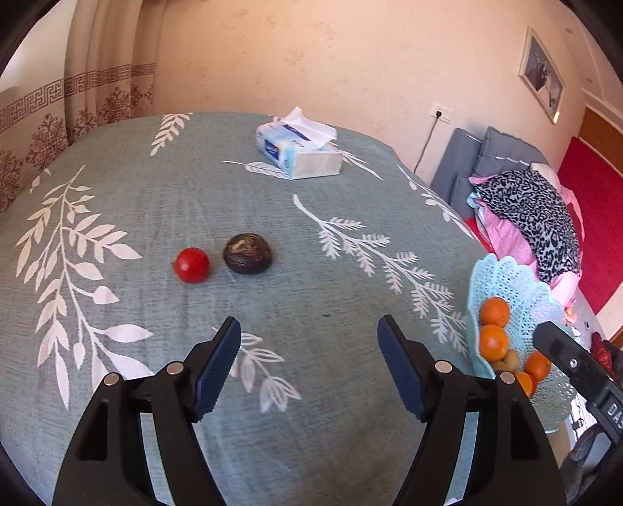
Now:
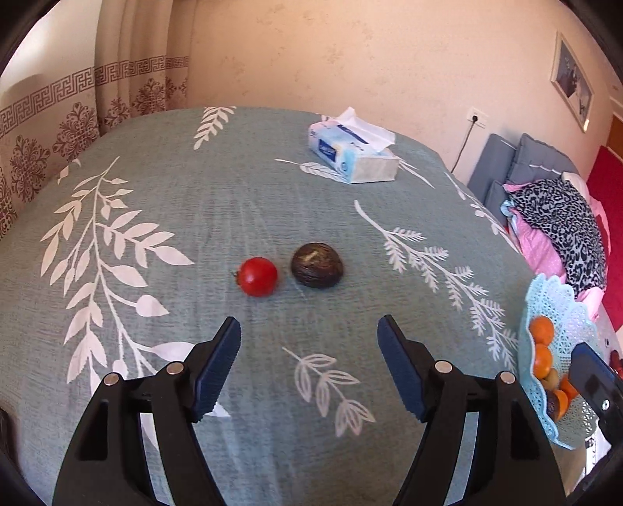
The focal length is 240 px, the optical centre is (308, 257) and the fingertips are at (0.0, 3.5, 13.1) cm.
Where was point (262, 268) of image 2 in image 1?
[194, 257]
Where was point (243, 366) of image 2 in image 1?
[177, 343]
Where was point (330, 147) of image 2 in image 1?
[274, 146]
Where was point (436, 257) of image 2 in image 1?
[375, 244]
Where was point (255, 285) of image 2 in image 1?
[189, 272]
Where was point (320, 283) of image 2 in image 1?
[249, 270]
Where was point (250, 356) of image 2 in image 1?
[183, 335]
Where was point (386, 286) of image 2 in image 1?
[317, 271]
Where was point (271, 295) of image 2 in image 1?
[204, 281]
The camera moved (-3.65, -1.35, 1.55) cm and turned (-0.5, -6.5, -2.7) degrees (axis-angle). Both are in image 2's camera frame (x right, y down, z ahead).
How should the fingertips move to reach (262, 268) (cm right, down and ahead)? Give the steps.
Match in image 1: (194, 257)
Lens distortion: too large to triangulate
Depth by eye ≈ 16.3 cm
Right of the camera = (x - centre x) × depth / focal length = (262 - 308) × 16.3 / 240 = -3.1 cm
Down from the camera = (y - centre y) × depth / focal length = (268 - 257) × 16.3 / 240 = 0.7 cm
Offset = (right, down, depth) - fingertips = (-3.1, 0.7, 16.3) - (0.0, 3.5, 13.1) = (-3.1, -2.8, 3.2) cm
Between the fingers? no
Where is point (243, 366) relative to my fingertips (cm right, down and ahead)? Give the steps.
Match in image 1: (177, 343)
Lens distortion: too large to triangulate
Depth by eye ≈ 13.6 cm
Right of the camera ≈ -4.1 cm
Down from the camera ≈ 6.8 cm
Offset = (right, down, depth) - fingertips = (-4.1, 6.8, 13.6) - (0.0, 3.5, 13.1) = (-4.1, 3.3, 0.5) cm
Between the fingers? no
